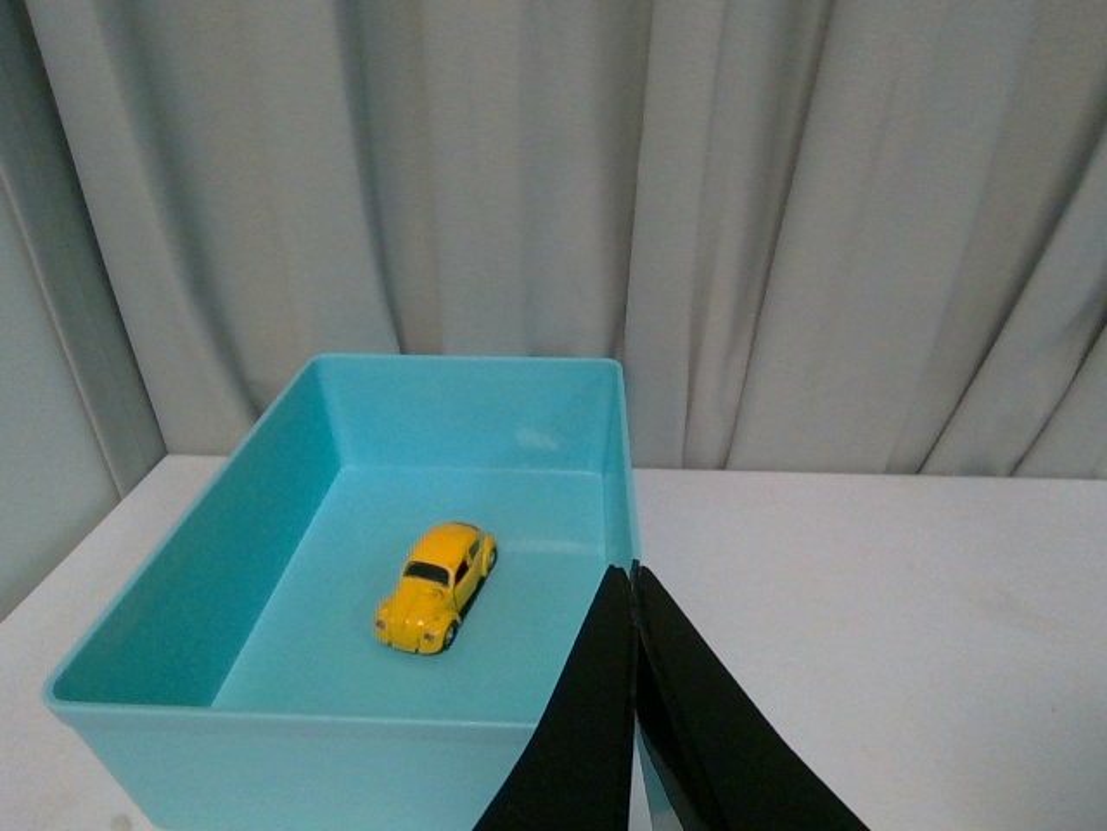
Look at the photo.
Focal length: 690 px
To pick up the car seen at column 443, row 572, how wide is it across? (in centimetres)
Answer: 4.7 cm.
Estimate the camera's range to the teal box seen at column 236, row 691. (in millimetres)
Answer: 385 mm.
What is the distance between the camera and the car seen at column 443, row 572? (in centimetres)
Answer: 41.4 cm.
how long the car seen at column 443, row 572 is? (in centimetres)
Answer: 8.9 cm.
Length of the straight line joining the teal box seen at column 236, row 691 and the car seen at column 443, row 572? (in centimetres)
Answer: 13.2 cm.
